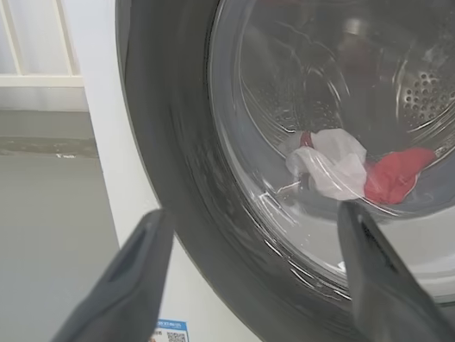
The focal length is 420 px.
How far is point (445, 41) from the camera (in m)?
0.401
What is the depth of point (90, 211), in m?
1.004
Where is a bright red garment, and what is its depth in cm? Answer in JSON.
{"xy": [392, 174], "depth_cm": 46.5}
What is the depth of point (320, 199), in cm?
45.3
